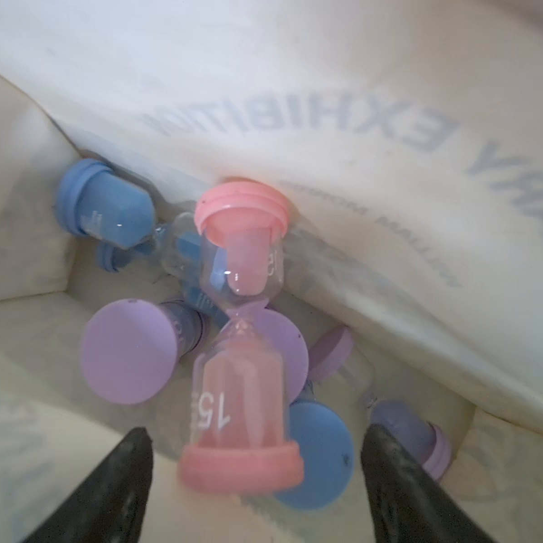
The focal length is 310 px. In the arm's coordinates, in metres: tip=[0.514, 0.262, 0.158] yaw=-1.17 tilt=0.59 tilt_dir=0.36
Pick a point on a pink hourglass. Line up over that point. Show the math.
Pink hourglass: pixel (239, 357)
Where the gripper would land: (258, 443)
Gap right in the image ≈ -0.006 m
Gap up in the image ≈ 0.023 m
Image right, in the arm's axes = (cos(yaw), sin(yaw)) = (cos(-1.17), sin(-1.17)) = (0.390, -0.921)
Image up, in the arm's axes = (-sin(yaw), cos(yaw)) = (0.921, 0.390)
Move = gap right × image right + gap up × image up = -0.006 × (0.390, -0.921) + 0.023 × (0.921, 0.390) = (0.019, 0.014) m
Target = tip + move = (0.514, 0.262) + (0.019, 0.014) = (0.533, 0.276) m
Distance to move = √(0.019² + 0.014²) = 0.024 m
Already lined up (within 0.02 m)? 0.024 ≥ 0.02, so no
